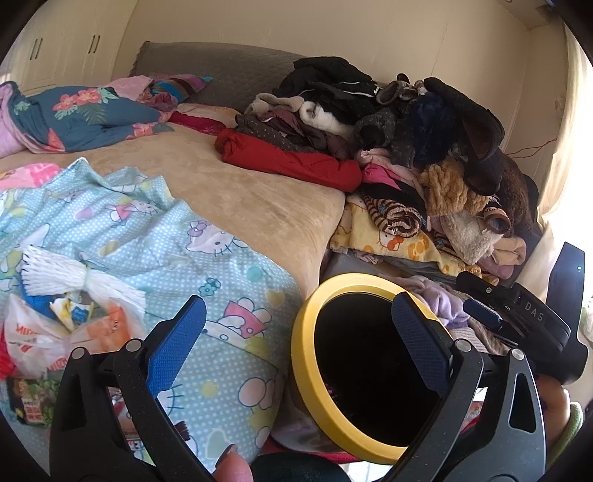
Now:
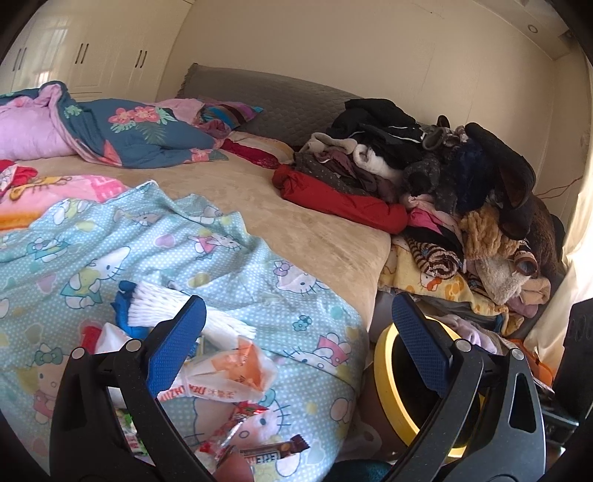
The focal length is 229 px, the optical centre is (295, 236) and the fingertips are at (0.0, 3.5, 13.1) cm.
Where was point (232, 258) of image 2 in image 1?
[146, 223]
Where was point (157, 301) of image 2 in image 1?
[41, 265]
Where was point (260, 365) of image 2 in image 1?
[130, 330]
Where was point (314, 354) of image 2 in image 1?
[218, 323]
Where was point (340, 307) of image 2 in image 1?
[258, 267]
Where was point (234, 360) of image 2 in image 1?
[107, 326]
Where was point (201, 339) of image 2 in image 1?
[90, 306]
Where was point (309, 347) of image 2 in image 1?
[213, 315]
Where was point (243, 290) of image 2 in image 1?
[149, 254]
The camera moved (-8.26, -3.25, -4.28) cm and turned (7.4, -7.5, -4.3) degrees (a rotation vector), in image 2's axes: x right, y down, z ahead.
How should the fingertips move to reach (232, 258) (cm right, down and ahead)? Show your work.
Match in image 1: (146, 223)
Lens distortion: too large to triangulate
Depth by eye ≈ 36.8 cm
Right of the camera ≈ -10.6 cm
Down from the camera ≈ 3.7 cm
Offset = (right, down, depth) - fingertips = (-10.6, 3.7, 36.8) - (0.0, 3.5, 13.1) = (-10.6, 0.2, 23.7) cm
Between the fingers? no
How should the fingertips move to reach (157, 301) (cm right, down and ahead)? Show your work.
Match in image 1: (41, 265)
Lens distortion: too large to triangulate
Depth by eye ≈ 16.2 cm
Right of the camera ≈ -11.7 cm
Down from the camera ≈ 5.5 cm
Offset = (right, down, depth) - fingertips = (-11.7, 5.5, 16.2) - (0.0, 3.5, 13.1) = (-11.7, 2.0, 3.1) cm
Between the fingers? no
